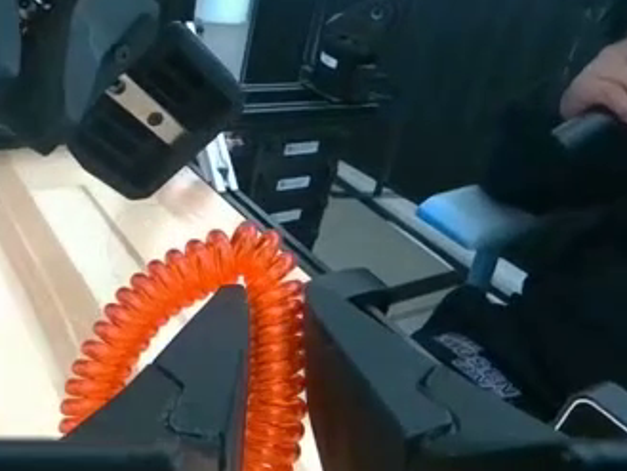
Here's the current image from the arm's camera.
How far is the spot at pixel (262, 332) from me, looking through this camera?
Around 0.11 metres.

Depth to the spot at pixel (530, 374), please.
Around 0.69 metres.

Camera distance of the spot at pixel (305, 2)?
Around 2.93 metres.

the depth at the spot at pixel (492, 187)?
Around 0.83 metres.

distance the spot at pixel (530, 374) and the spot at pixel (429, 75)
Around 1.96 metres.

